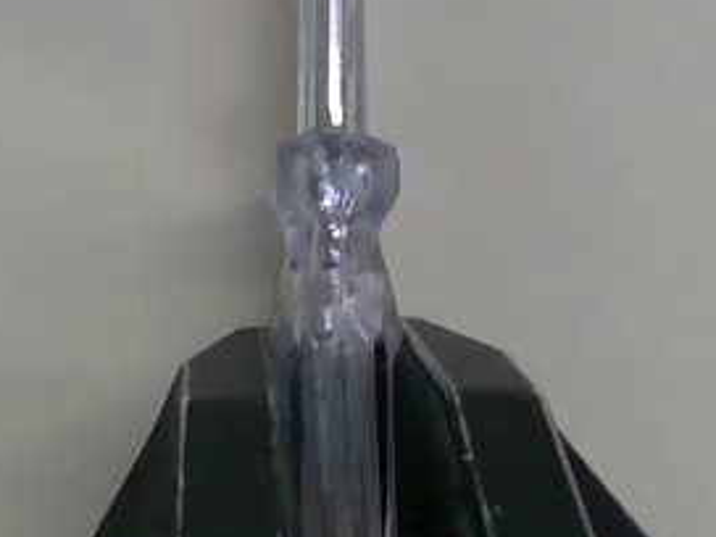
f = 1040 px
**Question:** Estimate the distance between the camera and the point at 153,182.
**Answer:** 10.5cm

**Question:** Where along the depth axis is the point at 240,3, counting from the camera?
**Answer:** 11.0cm

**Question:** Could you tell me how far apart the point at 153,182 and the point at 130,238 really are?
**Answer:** 0.6cm

